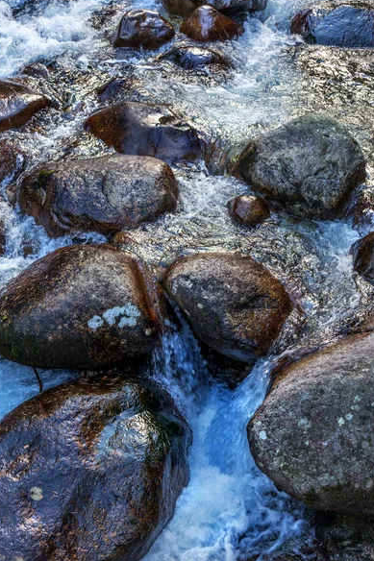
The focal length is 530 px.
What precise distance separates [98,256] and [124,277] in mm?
314

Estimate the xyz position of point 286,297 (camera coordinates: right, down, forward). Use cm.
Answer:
(83, 14, 448)

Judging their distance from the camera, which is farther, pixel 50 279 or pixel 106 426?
pixel 50 279

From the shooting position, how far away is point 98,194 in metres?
5.21

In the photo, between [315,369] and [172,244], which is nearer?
[315,369]

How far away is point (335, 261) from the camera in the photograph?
4942 mm

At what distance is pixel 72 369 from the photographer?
427 centimetres

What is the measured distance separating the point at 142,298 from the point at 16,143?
3.17 m

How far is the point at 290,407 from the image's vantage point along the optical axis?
3.43 metres

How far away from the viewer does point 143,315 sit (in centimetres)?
428

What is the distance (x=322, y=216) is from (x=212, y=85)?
312 centimetres

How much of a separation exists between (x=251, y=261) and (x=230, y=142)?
2.11 m

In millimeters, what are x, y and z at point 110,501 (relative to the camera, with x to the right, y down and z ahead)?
(-486, 1401, 3356)

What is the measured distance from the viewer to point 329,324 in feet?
14.3

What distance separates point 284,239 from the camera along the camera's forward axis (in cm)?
514

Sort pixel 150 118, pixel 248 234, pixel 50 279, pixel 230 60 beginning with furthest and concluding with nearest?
pixel 230 60, pixel 150 118, pixel 248 234, pixel 50 279

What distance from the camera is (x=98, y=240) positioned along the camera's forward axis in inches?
206

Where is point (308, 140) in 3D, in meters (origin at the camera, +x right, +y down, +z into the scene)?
(1.23, -1.43, 5.42)

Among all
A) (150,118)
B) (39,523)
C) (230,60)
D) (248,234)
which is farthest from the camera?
(230,60)

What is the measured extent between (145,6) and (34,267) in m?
6.99

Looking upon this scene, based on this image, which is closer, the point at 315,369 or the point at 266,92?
the point at 315,369

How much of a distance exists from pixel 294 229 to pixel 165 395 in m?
2.16

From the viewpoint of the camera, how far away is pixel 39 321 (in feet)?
13.5
